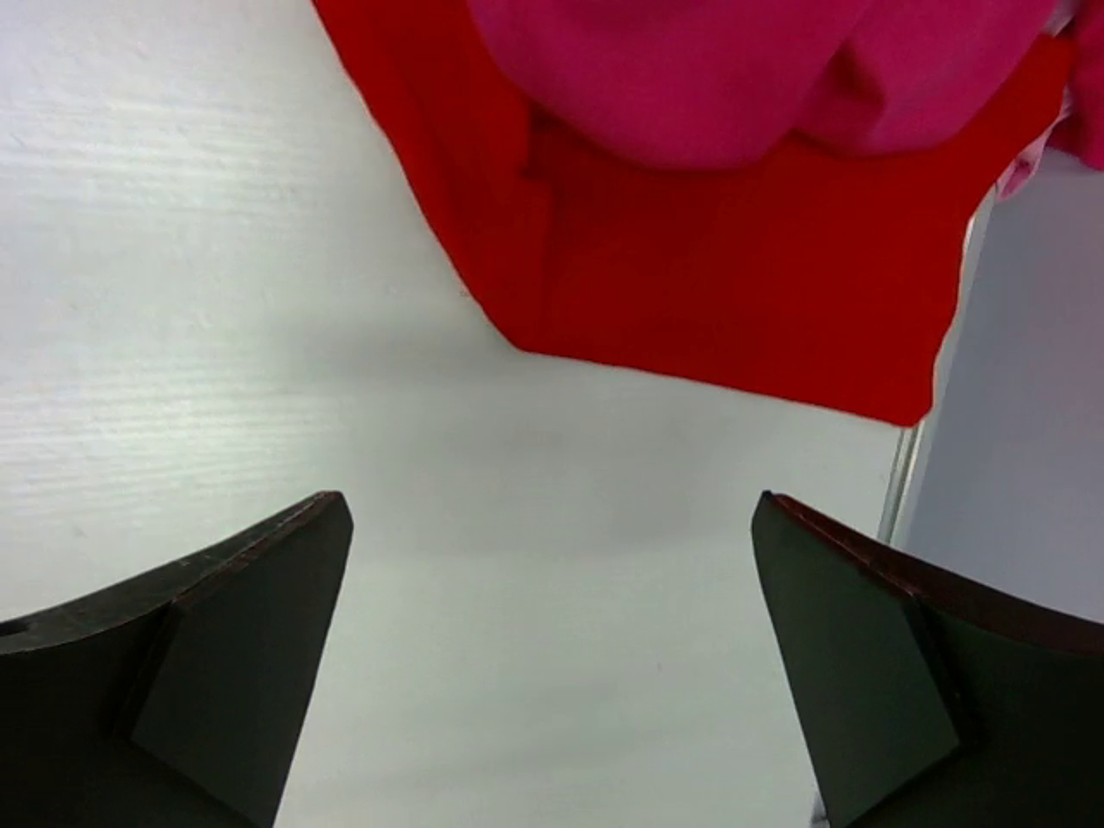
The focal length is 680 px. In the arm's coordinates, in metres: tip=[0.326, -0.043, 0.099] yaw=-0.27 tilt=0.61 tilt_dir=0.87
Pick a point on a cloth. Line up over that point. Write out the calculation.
Cloth: pixel (680, 85)
Spot straight below the gripper: (473, 390)
Offset right in the image ≈ 0.054 m
Offset up in the image ≈ 0.094 m
Image right, in the arm's axes = (cos(yaw), sin(yaw)) = (cos(-0.27), sin(-0.27)) = (0.964, -0.267)
Image up, in the arm's axes = (-sin(yaw), cos(yaw)) = (0.267, 0.964)
Move = offset right × image right + offset up × image up = 0.054 × (0.964, -0.267) + 0.094 × (0.267, 0.964) = (0.077, 0.076) m
Goal = tip + move = (0.326, -0.043) + (0.077, 0.076) = (0.403, 0.033) m
Distance to move = √(0.077² + 0.076²) = 0.108 m
Already lined up (within 0.02 m)? 0.108 ≥ 0.02, so no
